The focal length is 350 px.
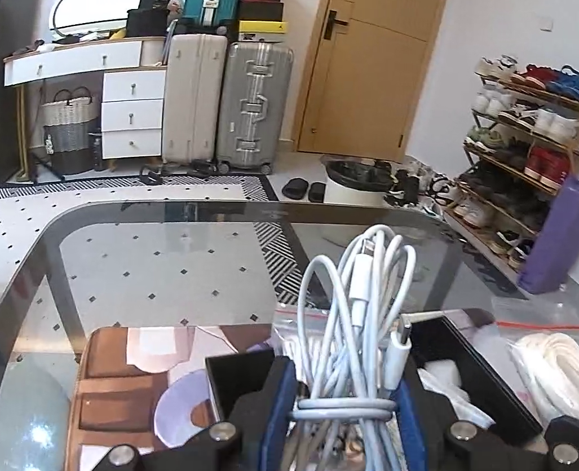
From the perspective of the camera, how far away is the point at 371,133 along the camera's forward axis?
8.723 ft

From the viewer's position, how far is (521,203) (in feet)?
4.952

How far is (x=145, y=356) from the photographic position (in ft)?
0.930

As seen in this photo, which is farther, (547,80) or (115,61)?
(115,61)

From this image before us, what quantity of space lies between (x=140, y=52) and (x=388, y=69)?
177.0cm

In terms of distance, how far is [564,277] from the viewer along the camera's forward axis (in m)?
1.384

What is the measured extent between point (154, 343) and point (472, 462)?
0.301 meters

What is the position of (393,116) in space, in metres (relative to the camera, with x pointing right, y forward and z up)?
(0.804, 2.608, 0.983)

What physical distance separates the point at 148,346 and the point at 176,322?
43 mm

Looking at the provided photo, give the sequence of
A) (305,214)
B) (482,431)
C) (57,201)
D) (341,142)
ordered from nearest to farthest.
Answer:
(482,431) → (305,214) → (57,201) → (341,142)

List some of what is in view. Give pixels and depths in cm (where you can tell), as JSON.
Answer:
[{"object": "coiled white charging cable", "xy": [363, 329]}, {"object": "glass table", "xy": [132, 262]}, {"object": "patterned mat", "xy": [120, 381], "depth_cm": 25.4}, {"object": "black box", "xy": [465, 352], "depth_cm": 21.9}]

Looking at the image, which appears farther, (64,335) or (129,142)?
(129,142)

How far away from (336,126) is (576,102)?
1.741 metres

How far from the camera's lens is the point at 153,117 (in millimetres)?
1791

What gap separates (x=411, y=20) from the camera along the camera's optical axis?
2183mm

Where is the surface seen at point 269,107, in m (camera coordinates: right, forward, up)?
(-0.134, 1.909, 0.738)

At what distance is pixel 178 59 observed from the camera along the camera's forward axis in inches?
65.15

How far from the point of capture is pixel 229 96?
1.833m
